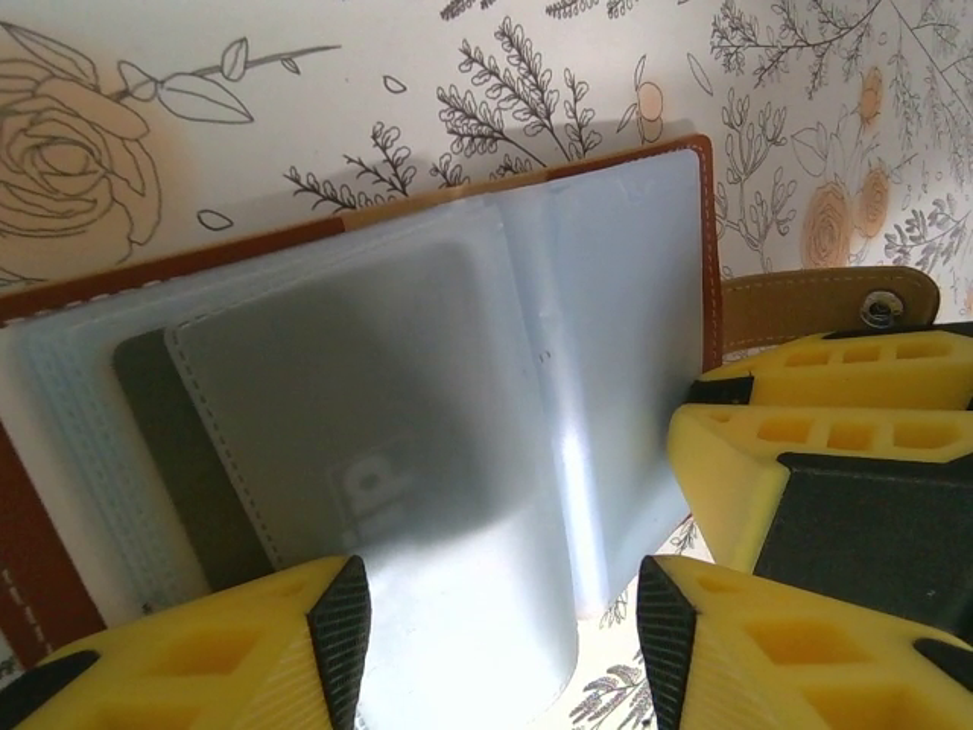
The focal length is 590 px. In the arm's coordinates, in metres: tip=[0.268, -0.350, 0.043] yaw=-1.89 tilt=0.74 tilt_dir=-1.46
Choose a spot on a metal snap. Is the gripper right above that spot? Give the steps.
Metal snap: at (879, 311)
Spot straight below the gripper: (443, 546)
Error right in the image ≈ 0.121 m
Error up in the image ≈ 0.036 m
Image right, in the arm's axes = (cos(yaw), sin(yaw)) = (cos(-1.89), sin(-1.89)) = (-0.314, -0.949)
Image up, in the arm's axes = (-sin(yaw), cos(yaw)) = (0.949, -0.314)
Move = error right × image right + error up × image up = 0.121 × (-0.314, -0.949) + 0.036 × (0.949, -0.314) = (-0.004, -0.126) m
New position = tip + move = (0.268, -0.350) + (-0.004, -0.126) = (0.264, -0.476) m
Distance to move = √((-0.004)² + (-0.126)²) = 0.126 m
Lined up (within 0.02 m)? 0.126 ≥ 0.02, so no
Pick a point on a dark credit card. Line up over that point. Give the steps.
Dark credit card: at (177, 440)
Spot straight below the gripper: (443, 546)
Error right in the image ≈ -0.039 m
Error up in the image ≈ 0.027 m
Image right, in the arm's axes = (cos(yaw), sin(yaw)) = (cos(-1.89), sin(-1.89)) = (-0.314, -0.949)
Image up, in the arm's axes = (-sin(yaw), cos(yaw)) = (0.949, -0.314)
Move = error right × image right + error up × image up = -0.039 × (-0.314, -0.949) + 0.027 × (0.949, -0.314) = (0.038, 0.029) m
New position = tip + move = (0.268, -0.350) + (0.038, 0.029) = (0.306, -0.321) m
Distance to move = √(0.038² + 0.029²) = 0.048 m
Lined up to begin with (within 0.02 m)? 0.048 ≥ 0.02, so no
